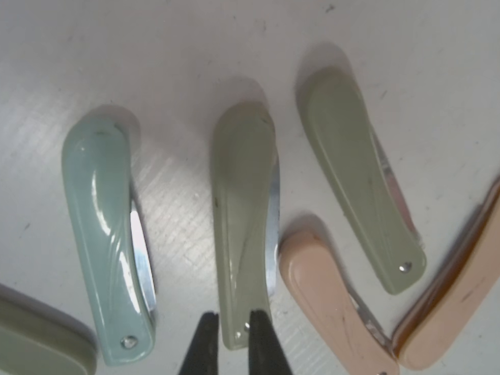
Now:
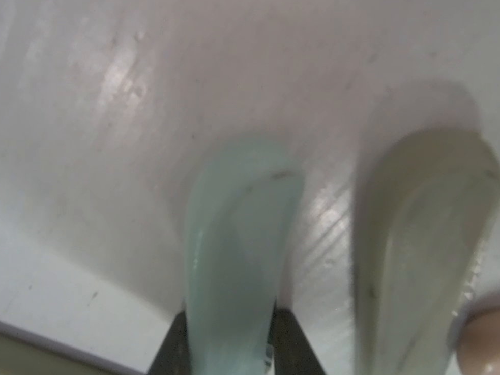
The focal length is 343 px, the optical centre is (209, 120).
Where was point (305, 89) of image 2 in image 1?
[176, 75]
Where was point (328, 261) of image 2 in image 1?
[193, 194]
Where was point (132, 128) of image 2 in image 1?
[74, 92]
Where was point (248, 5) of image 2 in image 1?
[146, 26]
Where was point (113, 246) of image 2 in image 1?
[48, 181]
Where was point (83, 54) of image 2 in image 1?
[50, 43]
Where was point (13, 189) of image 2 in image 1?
out of view
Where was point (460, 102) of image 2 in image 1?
[255, 89]
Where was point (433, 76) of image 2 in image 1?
[240, 73]
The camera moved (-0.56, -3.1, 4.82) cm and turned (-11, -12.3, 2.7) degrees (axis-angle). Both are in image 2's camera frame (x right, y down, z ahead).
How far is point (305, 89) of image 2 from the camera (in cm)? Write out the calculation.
Same point in image 1: (176, 75)
Lens distortion: small
Corrected for the turn = (176, 75) rotated by (11, 12.3, -2.7) degrees = (247, 5)
Parallax in y = 5 - 89 = -84 px
Pixels from centre = 5 - 120 = -115 px
Depth = (focal length * move down - pixels from centre * move ahead) / parallax = (343 * (-3.1) - (-115) * 4.82) / (-84) = (-1063.3 - (-554.3)) / (-84) = -509 / (-84) = 6.1 cm
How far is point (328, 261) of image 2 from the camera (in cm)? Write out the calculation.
Same point in image 1: (193, 194)
Lens distortion: small, but non-square pixels can throw off triangulation
Estimated depth: about 8.2 cm
